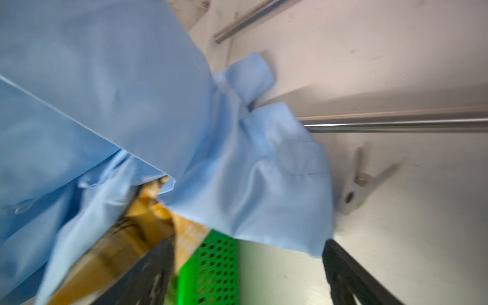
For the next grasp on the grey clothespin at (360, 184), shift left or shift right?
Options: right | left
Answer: right
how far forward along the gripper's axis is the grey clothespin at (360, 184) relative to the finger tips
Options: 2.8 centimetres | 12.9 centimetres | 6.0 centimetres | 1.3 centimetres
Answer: 6.0 centimetres
